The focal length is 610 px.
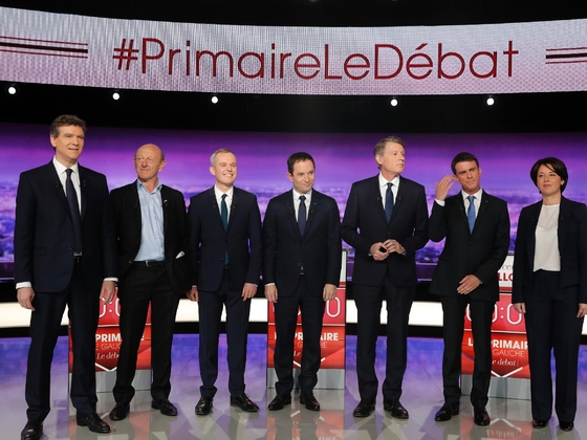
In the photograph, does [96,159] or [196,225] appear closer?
[196,225]

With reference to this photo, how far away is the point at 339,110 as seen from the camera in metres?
8.01

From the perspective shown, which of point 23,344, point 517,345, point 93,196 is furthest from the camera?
point 23,344

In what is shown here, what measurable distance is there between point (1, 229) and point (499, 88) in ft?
21.4

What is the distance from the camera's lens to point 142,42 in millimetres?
7095

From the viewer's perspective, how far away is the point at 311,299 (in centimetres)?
465

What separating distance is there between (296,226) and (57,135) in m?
1.79

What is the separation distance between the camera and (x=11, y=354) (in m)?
6.69

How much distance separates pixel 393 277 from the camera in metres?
4.50

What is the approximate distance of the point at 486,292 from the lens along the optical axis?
4.44m

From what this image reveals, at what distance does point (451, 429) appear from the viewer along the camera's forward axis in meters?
4.29

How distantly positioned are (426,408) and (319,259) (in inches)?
58.0

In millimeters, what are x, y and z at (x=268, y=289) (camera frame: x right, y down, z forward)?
(-188, 533, 4666)

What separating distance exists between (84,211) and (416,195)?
7.83ft

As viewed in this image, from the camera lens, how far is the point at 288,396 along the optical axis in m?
4.79

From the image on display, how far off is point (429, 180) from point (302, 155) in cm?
429

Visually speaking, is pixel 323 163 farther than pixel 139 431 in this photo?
Yes

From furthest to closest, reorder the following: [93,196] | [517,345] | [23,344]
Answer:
[23,344]
[517,345]
[93,196]

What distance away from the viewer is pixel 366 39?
280 inches

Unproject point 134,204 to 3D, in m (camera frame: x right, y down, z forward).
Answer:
(-1.16, -0.11, 4.49)

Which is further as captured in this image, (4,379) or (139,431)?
(4,379)

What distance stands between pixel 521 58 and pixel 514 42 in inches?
7.8

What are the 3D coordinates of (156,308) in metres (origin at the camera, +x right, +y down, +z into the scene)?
(-1.01, 0.66, 4.54)
